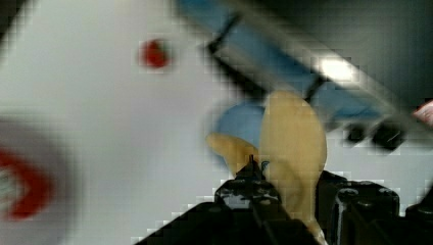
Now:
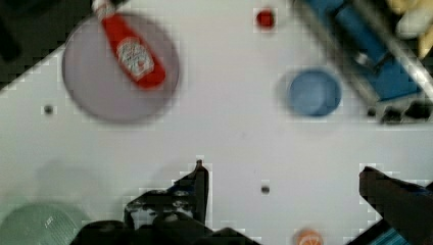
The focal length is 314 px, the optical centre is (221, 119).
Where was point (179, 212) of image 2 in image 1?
on the gripper
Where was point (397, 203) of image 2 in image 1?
on the gripper
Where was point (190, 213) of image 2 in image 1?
on the gripper
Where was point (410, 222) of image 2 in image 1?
on the gripper
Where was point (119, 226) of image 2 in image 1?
on the gripper
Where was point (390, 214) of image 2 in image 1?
on the gripper
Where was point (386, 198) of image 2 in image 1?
on the gripper
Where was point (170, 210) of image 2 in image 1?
on the gripper
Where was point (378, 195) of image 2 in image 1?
on the gripper
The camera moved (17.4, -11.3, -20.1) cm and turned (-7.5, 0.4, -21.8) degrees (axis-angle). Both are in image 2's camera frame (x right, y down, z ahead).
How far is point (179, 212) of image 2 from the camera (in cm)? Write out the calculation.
Match in image 1: it moves with the camera, so can't triangulate
Estimated depth ~ 10.4 cm
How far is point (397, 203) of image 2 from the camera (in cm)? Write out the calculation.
Match in image 1: it moves with the camera, so can't triangulate
Estimated depth ~ 13.4 cm
